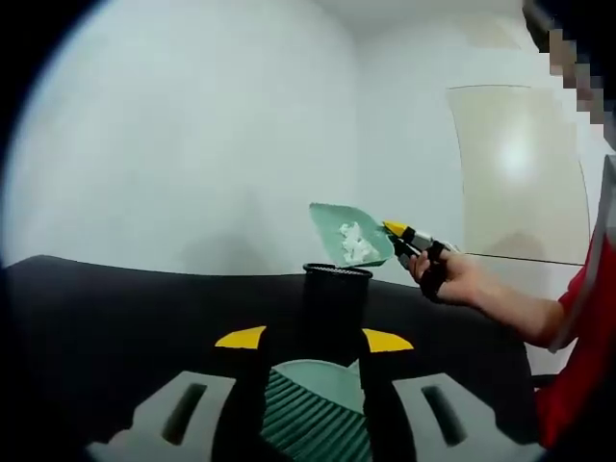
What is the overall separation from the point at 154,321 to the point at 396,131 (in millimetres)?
1015

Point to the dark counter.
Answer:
[115, 318]

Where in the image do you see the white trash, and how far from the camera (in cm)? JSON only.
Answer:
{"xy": [358, 243], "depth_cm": 33.2}

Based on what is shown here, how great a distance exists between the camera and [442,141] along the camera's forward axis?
62.6cm

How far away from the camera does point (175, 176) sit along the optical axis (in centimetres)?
42.9

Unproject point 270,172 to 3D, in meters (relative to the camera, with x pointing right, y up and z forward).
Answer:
(-0.138, 0.210, 0.638)

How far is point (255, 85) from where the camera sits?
544 millimetres

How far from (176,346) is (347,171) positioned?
91.4cm

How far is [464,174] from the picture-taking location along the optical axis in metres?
0.570

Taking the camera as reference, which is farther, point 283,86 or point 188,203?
point 283,86

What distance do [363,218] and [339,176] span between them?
1.812ft

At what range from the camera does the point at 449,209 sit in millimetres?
620

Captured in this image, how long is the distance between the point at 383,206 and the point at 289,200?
0.405 metres

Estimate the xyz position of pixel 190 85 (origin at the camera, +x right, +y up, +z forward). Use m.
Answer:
(-0.364, 0.449, 0.392)

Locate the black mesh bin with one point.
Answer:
(336, 294)

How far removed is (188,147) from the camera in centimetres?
44.0

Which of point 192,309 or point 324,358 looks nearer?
point 324,358

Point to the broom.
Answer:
(313, 419)

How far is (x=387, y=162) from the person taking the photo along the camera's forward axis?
817 mm

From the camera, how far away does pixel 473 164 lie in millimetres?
540
